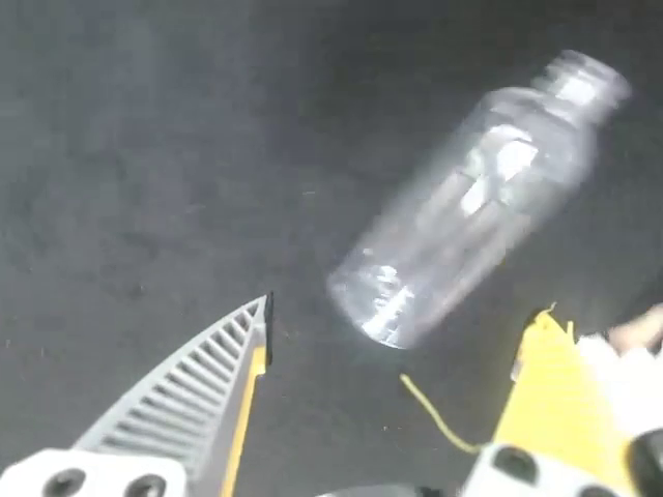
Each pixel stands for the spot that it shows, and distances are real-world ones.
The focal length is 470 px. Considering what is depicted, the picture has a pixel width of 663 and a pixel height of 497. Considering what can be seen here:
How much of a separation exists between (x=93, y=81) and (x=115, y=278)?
0.074 m

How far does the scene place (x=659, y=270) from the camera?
20.7cm

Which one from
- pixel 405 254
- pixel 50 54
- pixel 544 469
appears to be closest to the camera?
pixel 544 469

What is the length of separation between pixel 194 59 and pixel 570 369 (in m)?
0.137

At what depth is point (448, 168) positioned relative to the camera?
0.176 m

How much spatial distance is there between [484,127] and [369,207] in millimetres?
50

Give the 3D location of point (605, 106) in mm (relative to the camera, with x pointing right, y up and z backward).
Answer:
(103, 49, -171)

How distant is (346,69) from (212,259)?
86 mm

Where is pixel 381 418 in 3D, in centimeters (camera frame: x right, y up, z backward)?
(3.1, -8.8, -23.6)

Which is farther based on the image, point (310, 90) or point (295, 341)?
point (295, 341)

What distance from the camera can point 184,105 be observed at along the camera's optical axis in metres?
0.157

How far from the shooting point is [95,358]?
20.2 centimetres

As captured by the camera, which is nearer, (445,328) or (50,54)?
(50,54)

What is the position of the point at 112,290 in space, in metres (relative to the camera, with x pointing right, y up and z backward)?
(-0.082, -0.019, -0.188)

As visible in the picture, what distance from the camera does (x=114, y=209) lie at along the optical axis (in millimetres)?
172

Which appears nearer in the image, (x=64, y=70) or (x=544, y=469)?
(x=544, y=469)

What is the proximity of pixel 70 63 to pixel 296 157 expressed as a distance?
3.04 inches

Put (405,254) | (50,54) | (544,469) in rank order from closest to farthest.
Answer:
(544,469), (50,54), (405,254)

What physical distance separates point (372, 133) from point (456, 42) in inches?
1.54

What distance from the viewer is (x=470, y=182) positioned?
0.179m

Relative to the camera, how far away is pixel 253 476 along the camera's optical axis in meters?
0.248

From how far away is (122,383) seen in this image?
0.210m

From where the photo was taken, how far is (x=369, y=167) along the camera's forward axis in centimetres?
17.3
